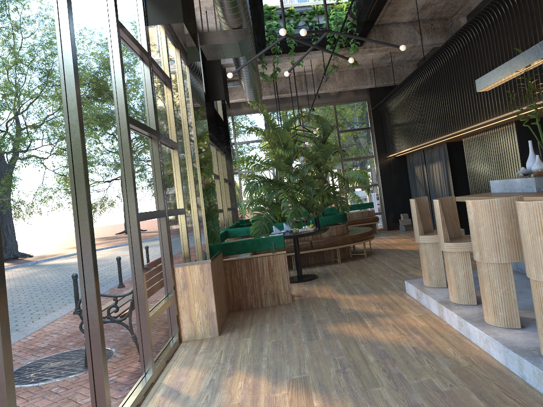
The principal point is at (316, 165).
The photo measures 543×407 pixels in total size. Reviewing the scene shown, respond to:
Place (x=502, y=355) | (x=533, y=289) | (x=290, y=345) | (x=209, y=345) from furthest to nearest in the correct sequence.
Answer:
(x=209, y=345) > (x=290, y=345) > (x=502, y=355) > (x=533, y=289)

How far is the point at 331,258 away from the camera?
874 cm

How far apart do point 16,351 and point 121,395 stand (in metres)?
1.36

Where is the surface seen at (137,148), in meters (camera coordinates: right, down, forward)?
(-1.62, -0.16, 4.26)

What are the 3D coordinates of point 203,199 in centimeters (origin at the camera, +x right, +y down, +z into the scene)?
(-117, 35, 486)

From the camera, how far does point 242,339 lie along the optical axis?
4.56 metres

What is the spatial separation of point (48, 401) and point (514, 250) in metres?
3.02

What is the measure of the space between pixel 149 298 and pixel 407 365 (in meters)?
2.22

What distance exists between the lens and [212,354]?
4.22m

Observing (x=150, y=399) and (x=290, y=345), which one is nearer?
(x=150, y=399)

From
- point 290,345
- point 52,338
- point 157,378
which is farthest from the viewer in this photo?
point 290,345

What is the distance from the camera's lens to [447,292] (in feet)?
15.8

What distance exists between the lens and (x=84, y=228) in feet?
9.27

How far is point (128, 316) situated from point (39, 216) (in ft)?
4.64

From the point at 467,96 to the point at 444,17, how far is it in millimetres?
2597

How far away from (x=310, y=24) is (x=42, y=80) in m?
6.71

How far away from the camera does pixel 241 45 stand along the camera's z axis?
242 inches

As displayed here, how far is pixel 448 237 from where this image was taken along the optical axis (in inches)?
173

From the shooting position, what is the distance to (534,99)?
5216mm

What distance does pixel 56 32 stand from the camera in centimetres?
283

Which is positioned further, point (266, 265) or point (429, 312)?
point (266, 265)

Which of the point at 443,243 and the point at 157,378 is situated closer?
the point at 157,378

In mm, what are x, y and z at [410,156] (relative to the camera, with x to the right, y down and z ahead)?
(2537, -250, 12668)
